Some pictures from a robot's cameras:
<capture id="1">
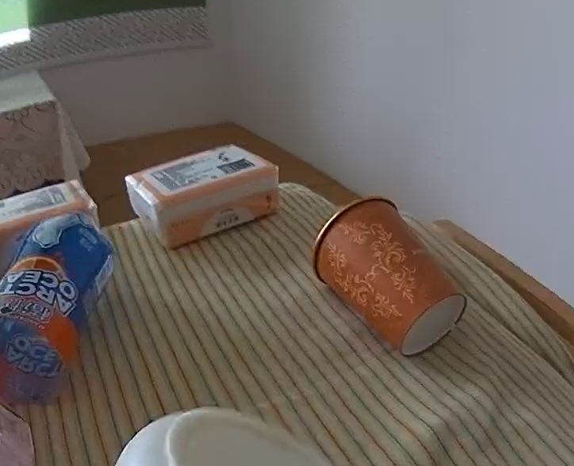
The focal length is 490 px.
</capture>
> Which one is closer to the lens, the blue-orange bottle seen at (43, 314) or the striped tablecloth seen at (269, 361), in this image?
The blue-orange bottle.
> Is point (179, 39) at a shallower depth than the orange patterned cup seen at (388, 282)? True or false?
False.
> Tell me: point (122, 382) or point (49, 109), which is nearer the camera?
Point (122, 382).
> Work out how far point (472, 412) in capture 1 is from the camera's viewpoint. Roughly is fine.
243 mm.
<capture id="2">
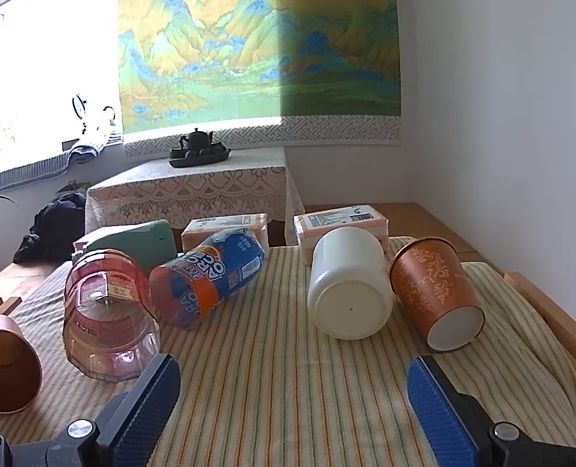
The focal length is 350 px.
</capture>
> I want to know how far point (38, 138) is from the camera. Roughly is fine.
2271 mm.
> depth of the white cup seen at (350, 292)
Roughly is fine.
267 mm.
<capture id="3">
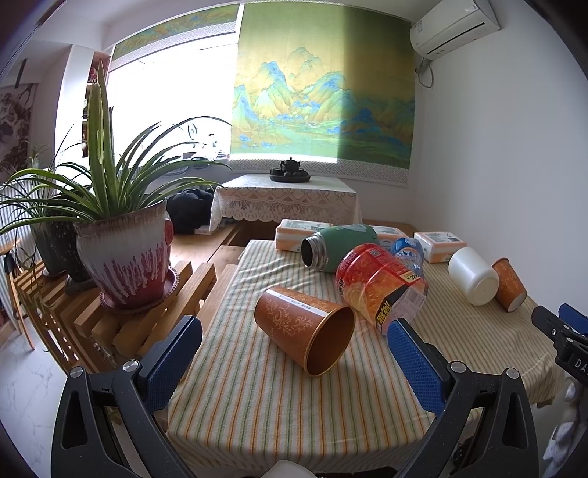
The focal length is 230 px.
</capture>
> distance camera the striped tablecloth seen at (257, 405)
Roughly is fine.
161 mm.
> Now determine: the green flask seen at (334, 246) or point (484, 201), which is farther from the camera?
Point (484, 201).
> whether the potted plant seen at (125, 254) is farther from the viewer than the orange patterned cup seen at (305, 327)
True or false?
True.
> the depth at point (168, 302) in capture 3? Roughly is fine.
306 mm.
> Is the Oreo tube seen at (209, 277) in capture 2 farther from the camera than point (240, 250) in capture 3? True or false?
False.
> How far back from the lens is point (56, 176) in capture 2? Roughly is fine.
1734 mm.
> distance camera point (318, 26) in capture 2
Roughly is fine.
1536 mm.
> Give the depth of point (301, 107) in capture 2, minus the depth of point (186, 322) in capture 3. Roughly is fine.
1595 mm.
